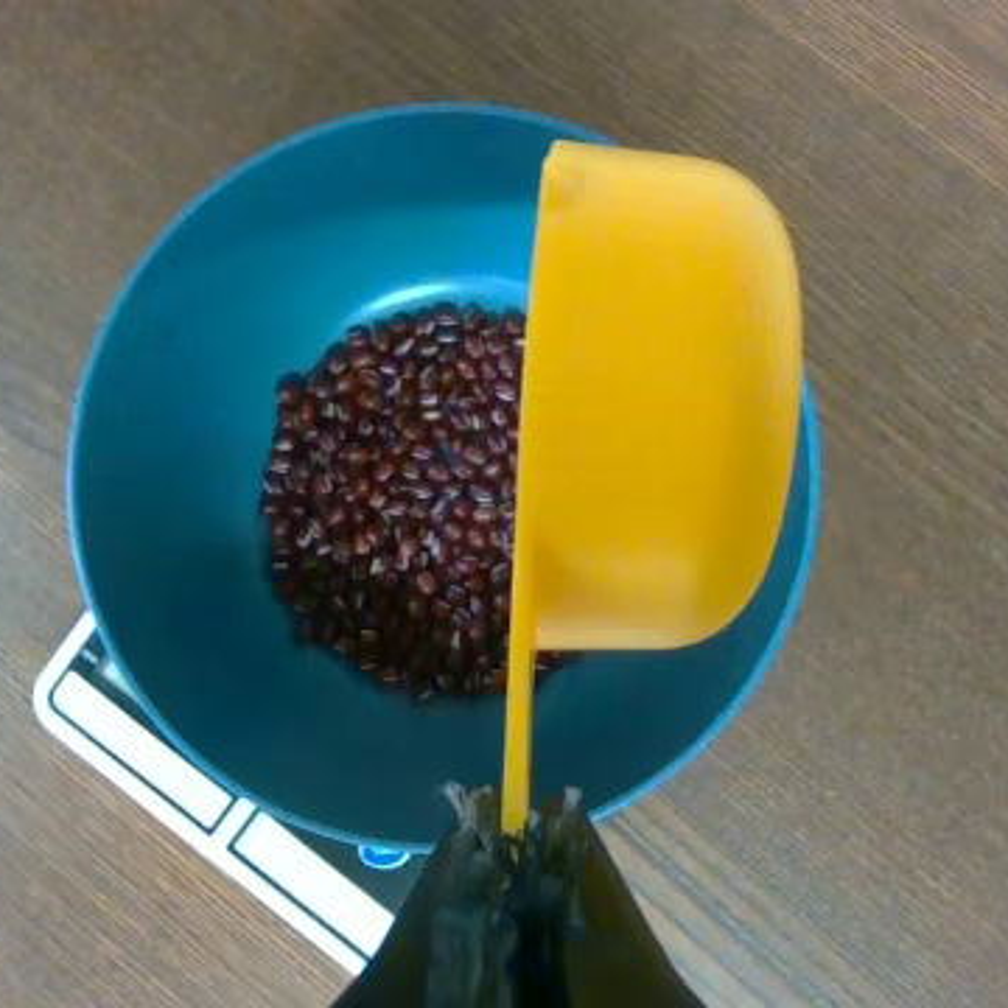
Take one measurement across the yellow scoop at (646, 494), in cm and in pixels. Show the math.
Actual span ≈ 3.1 cm
Edge pixels: (519, 487), (785, 502)
Apparent span = sqrt((785 - 519)^2 + (502 - 487)^2) = 266 px
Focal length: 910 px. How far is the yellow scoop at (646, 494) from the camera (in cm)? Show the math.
Distance = focal length * actual span / apparent span = 910 * 3.1 / 266 = 10.6 cm
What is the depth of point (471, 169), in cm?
23.0
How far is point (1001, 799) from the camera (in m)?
0.298
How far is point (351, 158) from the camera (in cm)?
21.8
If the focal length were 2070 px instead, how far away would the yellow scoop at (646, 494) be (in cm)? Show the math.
Distance = focal length * actual span / apparent span = 2070 * 3.1 / 266 = 24.1 cm
